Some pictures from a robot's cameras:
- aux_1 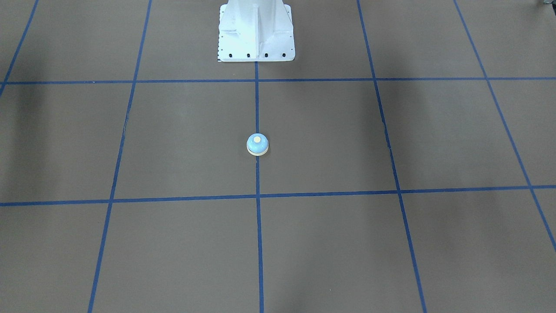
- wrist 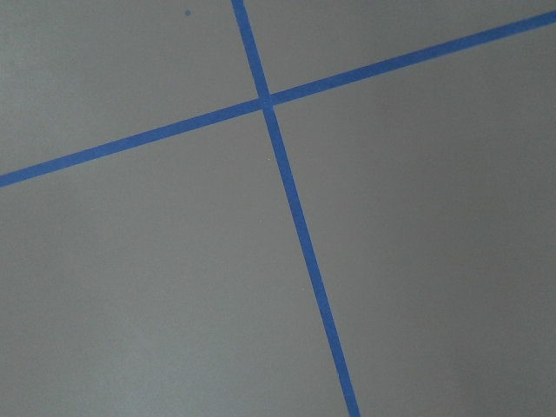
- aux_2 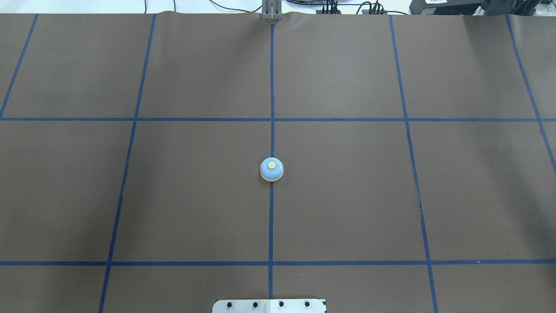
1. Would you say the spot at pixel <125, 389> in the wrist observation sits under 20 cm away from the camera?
no
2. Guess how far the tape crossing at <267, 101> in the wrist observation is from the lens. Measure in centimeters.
36.0
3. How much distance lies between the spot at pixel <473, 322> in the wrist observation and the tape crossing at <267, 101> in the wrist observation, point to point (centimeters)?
27.7
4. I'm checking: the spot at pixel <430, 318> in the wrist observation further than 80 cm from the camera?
no
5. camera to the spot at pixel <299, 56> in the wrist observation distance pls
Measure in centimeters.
35.6
